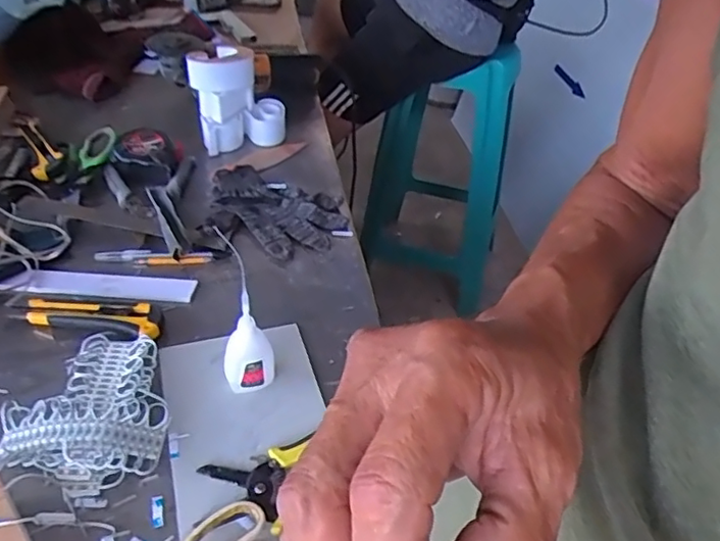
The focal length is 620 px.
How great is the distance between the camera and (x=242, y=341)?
1.770 ft

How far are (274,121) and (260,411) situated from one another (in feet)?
1.647

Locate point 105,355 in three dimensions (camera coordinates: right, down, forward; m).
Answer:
(-0.236, 0.079, 0.570)

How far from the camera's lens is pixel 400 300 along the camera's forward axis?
1661 millimetres

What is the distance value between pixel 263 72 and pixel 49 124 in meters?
0.359

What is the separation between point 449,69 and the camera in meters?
1.391

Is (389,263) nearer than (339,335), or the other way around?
(339,335)

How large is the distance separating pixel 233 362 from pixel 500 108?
3.819 ft

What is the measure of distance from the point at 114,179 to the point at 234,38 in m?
0.514

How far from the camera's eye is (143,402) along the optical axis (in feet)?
1.715

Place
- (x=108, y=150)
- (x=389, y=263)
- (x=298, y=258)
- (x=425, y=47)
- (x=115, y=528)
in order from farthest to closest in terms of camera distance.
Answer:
1. (x=389, y=263)
2. (x=425, y=47)
3. (x=108, y=150)
4. (x=298, y=258)
5. (x=115, y=528)

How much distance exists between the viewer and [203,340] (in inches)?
24.20

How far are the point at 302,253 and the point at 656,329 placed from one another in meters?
0.503

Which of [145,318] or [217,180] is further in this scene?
[217,180]

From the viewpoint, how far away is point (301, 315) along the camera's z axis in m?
0.653

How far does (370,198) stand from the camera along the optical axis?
1835 millimetres

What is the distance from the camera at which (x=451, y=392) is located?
166 millimetres

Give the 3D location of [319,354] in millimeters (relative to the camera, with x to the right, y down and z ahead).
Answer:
(-41, 85, 619)

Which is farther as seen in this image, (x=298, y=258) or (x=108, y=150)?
(x=108, y=150)

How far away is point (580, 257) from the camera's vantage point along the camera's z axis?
1.030 feet

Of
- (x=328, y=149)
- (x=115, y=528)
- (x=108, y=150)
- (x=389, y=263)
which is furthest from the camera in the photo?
(x=389, y=263)

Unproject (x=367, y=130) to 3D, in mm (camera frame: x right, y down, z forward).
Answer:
(20, -360, 1578)

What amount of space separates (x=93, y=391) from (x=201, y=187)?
1.172ft
